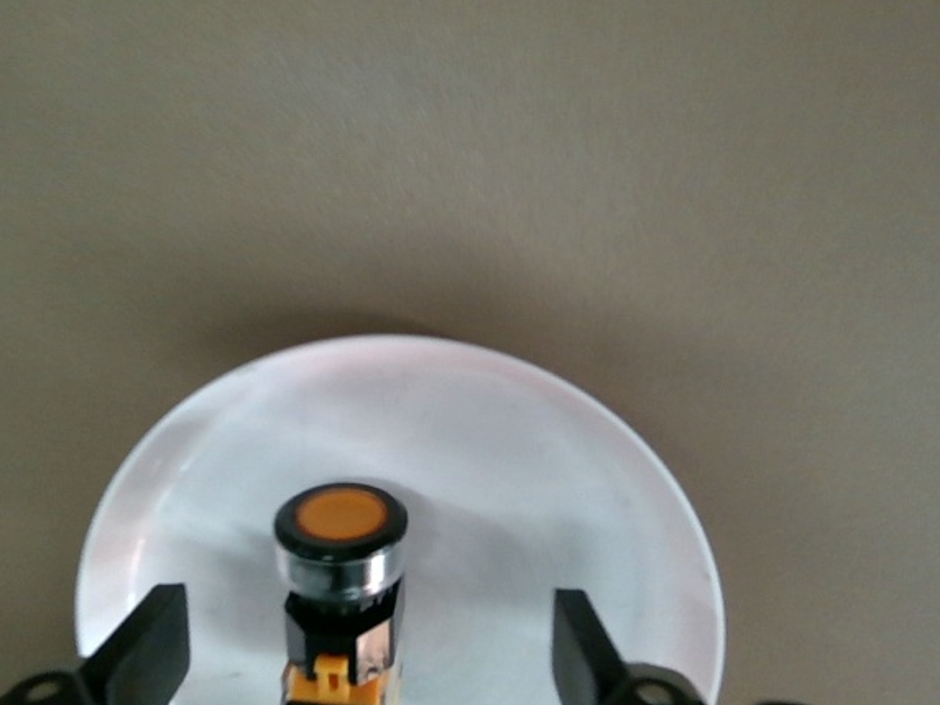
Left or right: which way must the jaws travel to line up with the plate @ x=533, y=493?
right
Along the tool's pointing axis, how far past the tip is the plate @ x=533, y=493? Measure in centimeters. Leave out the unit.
2.0
